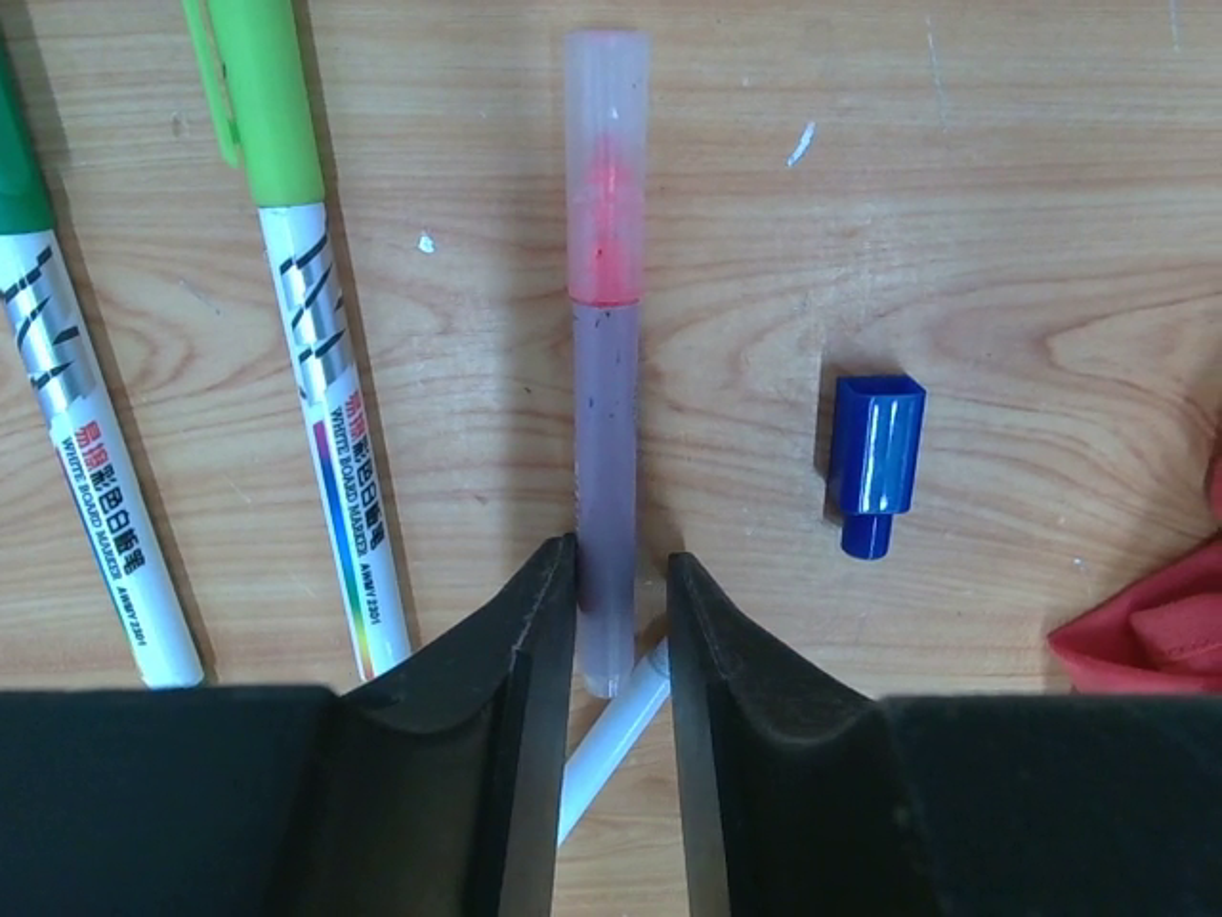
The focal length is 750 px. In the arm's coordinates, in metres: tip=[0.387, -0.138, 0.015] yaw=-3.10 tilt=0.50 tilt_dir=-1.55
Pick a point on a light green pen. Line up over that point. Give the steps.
Light green pen: at (249, 52)
Where the gripper would land: (619, 558)
Error right in the picture ≈ -0.054 m
Error up in the picture ≈ 0.087 m
Picture right, in the arm's axes = (cos(yaw), sin(yaw)) = (cos(-3.10), sin(-3.10)) = (-0.999, -0.042)
Picture up, in the arm's axes = (-sin(yaw), cos(yaw)) = (0.042, -0.999)
Move = error right × picture right + error up × picture up = -0.054 × (-0.999, -0.042) + 0.087 × (0.042, -0.999) = (0.058, -0.085) m
New position = tip + move = (0.387, -0.138) + (0.058, -0.085) = (0.445, -0.223) m
Length of the move = √(0.058² + (-0.085)²) = 0.103 m
Lined up before moving (within 0.02 m)? 0.103 ≥ 0.02, so no
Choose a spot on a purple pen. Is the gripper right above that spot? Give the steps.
Purple pen: at (604, 62)
Where the gripper would land: (619, 558)
Error right in the picture ≈ -0.003 m
Error up in the picture ≈ 0.087 m
Picture right, in the arm's axes = (cos(yaw), sin(yaw)) = (cos(-3.10), sin(-3.10)) = (-0.999, -0.042)
Picture up, in the arm's axes = (-sin(yaw), cos(yaw)) = (0.042, -0.999)
Move = error right × picture right + error up × picture up = -0.003 × (-0.999, -0.042) + 0.087 × (0.042, -0.999) = (0.007, -0.087) m
New position = tip + move = (0.387, -0.138) + (0.007, -0.087) = (0.394, -0.225) m
Length of the move = √(0.007² + (-0.087)²) = 0.087 m
Lined up (within 0.02 m)? 0.087 ≥ 0.02, so no
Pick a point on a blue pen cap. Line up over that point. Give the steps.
Blue pen cap: at (881, 409)
Where the gripper would land: (619, 558)
Error right in the picture ≈ 0.045 m
Error up in the picture ≈ 0.035 m
Picture right, in the arm's axes = (cos(yaw), sin(yaw)) = (cos(-3.10), sin(-3.10)) = (-0.999, -0.042)
Picture up, in the arm's axes = (-sin(yaw), cos(yaw)) = (0.042, -0.999)
Move = error right × picture right + error up × picture up = 0.045 × (-0.999, -0.042) + 0.035 × (0.042, -0.999) = (-0.043, -0.037) m
New position = tip + move = (0.387, -0.138) + (-0.043, -0.037) = (0.344, -0.175) m
Length of the move = √((-0.043)² + (-0.037)²) = 0.057 m
Lined up before moving (within 0.02 m)? 0.057 ≥ 0.02, so no
